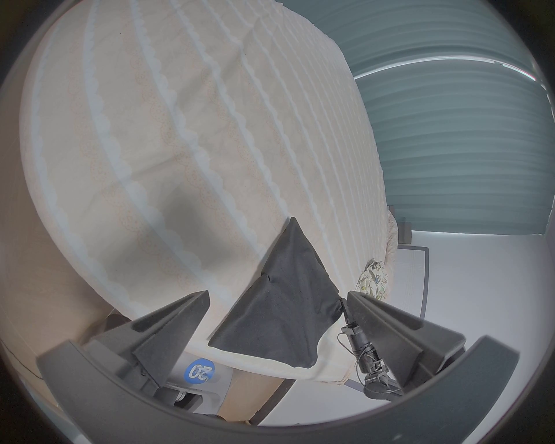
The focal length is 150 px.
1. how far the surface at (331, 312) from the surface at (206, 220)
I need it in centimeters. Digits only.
38.0
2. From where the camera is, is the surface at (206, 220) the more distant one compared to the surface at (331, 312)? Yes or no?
no
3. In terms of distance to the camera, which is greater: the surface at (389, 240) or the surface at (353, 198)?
surface at (389, 240)
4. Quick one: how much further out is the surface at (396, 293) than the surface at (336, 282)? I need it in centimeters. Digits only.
65.1
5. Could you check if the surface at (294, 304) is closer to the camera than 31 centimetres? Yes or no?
yes
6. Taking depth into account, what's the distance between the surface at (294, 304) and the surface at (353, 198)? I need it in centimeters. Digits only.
41.6
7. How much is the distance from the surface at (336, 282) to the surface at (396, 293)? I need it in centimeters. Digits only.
121.5
